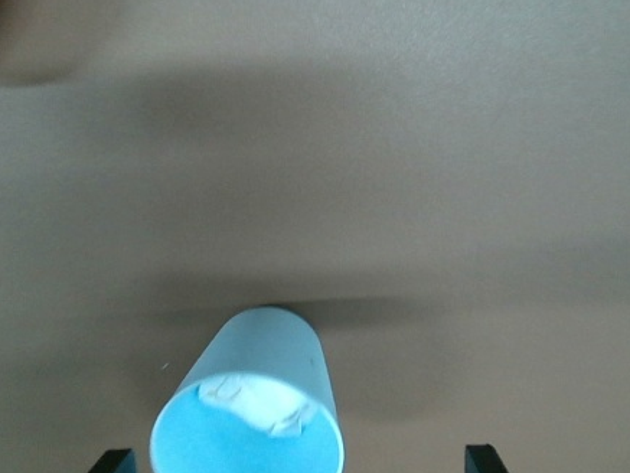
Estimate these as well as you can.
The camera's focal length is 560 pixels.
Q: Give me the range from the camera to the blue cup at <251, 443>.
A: About 277 mm
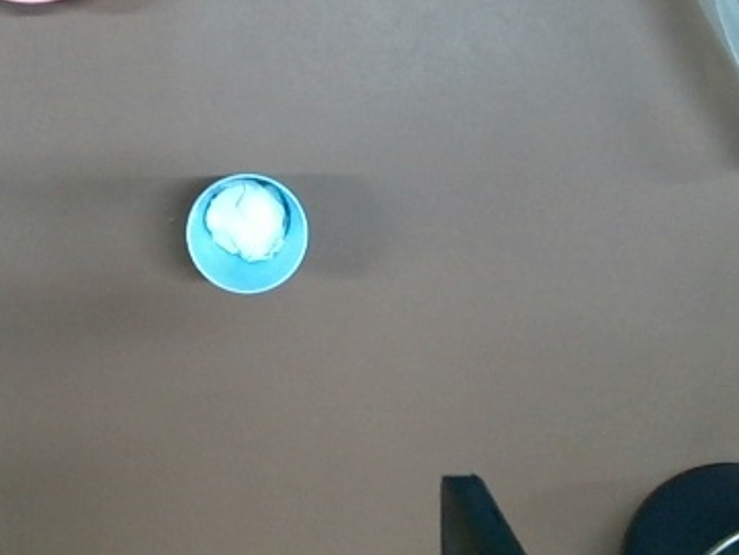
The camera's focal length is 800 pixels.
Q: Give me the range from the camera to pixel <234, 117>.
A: About 553 mm
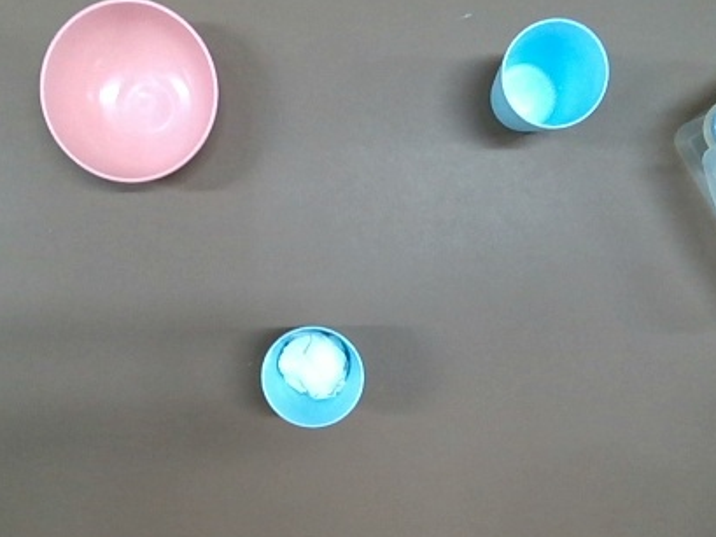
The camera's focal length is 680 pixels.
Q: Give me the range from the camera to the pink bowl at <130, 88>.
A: About 551 mm
